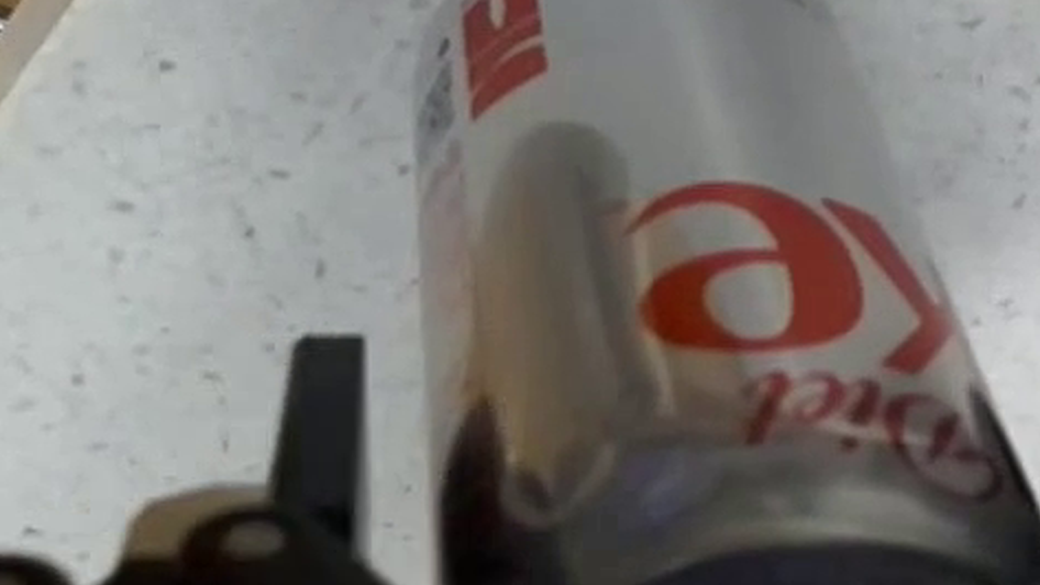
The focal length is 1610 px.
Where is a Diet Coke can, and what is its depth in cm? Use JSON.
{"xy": [733, 500], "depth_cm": 13.6}
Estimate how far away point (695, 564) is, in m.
0.13
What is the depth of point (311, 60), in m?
0.21
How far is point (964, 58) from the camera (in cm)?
21.8
